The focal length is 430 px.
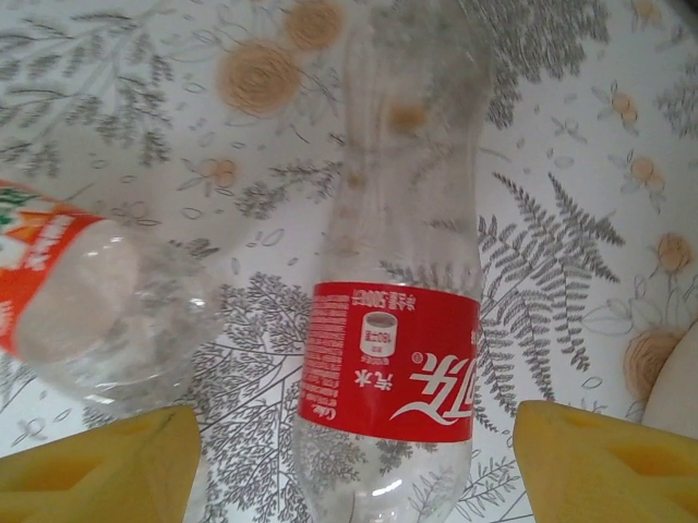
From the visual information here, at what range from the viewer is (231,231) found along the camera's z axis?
0.19 meters

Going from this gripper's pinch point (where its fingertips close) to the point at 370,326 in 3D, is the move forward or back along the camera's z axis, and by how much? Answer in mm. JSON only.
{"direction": "forward", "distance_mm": 36}

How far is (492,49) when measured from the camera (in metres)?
0.22

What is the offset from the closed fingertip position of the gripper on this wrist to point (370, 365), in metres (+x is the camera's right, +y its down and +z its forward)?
(0.004, -0.004, 0.034)

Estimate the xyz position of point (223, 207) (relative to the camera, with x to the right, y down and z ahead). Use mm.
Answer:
(-59, -25, 195)

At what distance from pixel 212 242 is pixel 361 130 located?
89 mm

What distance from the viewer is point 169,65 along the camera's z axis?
0.677 ft

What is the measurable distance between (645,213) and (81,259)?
0.804 ft

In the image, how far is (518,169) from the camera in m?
0.21

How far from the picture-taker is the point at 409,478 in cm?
17.9

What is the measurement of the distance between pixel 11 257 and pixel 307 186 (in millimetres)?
114

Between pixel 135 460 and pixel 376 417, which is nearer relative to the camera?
pixel 135 460

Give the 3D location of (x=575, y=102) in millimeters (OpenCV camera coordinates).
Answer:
(116, -82, 218)

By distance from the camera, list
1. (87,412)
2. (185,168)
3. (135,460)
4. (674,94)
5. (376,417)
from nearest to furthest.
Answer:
(135,460)
(376,417)
(87,412)
(185,168)
(674,94)

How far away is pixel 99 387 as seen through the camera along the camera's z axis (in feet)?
0.47

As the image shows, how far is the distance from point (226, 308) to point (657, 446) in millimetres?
158

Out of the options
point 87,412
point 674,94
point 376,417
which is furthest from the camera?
point 674,94

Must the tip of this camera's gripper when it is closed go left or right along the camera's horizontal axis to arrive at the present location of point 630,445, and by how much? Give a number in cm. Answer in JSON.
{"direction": "right", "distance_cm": 4.5}

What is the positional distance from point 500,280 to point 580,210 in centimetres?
5.6

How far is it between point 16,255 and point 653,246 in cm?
26.2

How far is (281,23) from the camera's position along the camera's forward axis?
8.47 inches

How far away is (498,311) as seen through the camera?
19.5cm

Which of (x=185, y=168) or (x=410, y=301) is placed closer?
(x=410, y=301)

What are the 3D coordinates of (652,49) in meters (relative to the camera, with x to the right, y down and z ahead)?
(0.163, -0.115, 0.228)

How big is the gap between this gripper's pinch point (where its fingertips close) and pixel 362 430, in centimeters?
3.4

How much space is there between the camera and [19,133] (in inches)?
7.67

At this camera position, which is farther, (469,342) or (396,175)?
(396,175)
